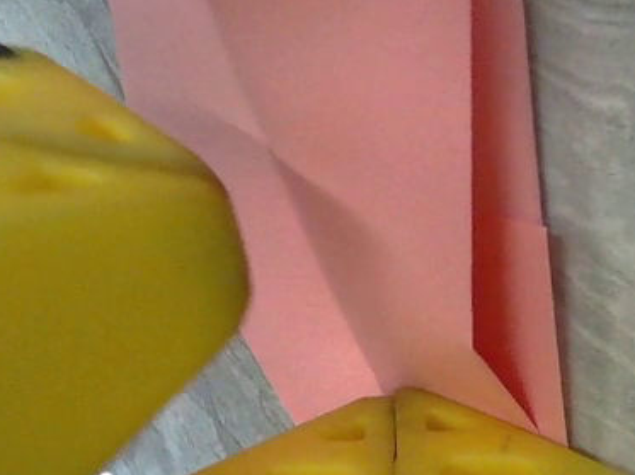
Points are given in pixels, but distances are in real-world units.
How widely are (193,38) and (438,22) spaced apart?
0.054 metres

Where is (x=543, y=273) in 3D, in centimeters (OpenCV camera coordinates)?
(2.4, 0.4, 6.9)

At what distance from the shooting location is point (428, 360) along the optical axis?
3.41 inches

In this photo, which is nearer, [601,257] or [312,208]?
[601,257]

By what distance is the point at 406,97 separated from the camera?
0.074m

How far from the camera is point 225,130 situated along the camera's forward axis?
109 mm

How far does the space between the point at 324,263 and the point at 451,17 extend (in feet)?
0.143

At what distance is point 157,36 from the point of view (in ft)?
0.386

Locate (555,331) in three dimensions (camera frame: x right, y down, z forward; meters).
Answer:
(0.026, 0.010, 0.070)

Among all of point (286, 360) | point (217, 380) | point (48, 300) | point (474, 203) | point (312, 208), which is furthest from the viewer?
point (217, 380)

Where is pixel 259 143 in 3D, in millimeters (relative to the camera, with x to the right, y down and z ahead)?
(-9, -14, 102)

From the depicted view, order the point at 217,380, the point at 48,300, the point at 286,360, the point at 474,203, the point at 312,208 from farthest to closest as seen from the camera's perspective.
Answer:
the point at 217,380 > the point at 286,360 > the point at 312,208 > the point at 474,203 > the point at 48,300

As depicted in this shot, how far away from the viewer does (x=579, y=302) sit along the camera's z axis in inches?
2.66

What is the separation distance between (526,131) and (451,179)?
11 mm

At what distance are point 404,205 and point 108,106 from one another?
0.035 meters

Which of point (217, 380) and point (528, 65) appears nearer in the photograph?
point (528, 65)

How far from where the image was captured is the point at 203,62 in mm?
108

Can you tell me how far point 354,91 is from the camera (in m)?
0.079

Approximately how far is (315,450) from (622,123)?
0.048 m

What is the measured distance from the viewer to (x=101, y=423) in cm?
5.7

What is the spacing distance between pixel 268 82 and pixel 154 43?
0.119 ft

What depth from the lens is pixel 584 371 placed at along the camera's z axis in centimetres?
7.0
